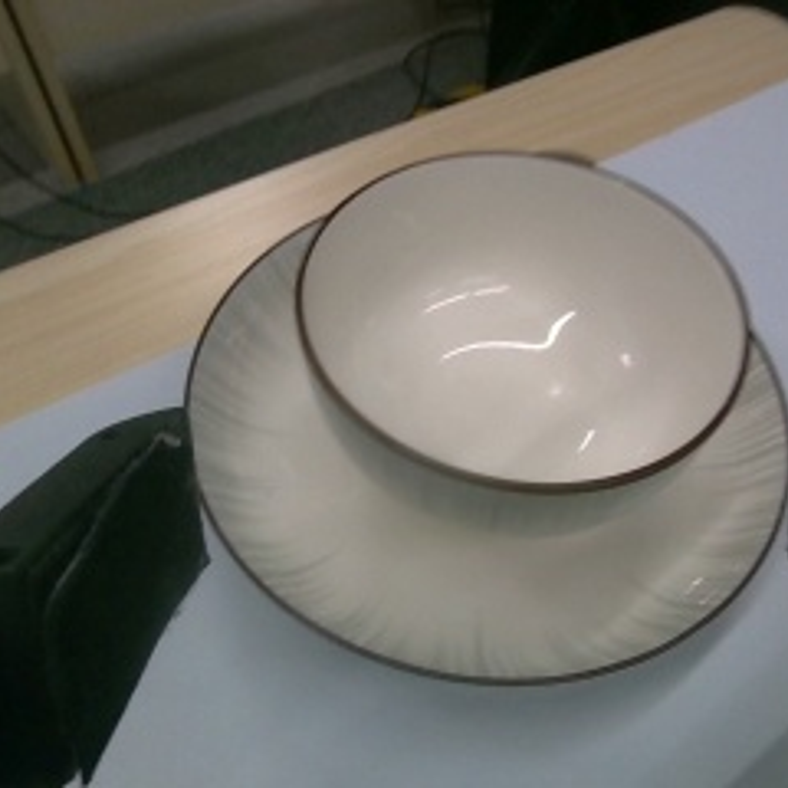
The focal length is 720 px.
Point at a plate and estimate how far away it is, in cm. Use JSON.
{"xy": [487, 582], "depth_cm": 20.3}
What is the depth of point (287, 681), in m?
0.190
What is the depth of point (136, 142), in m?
1.361
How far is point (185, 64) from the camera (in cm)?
138.5
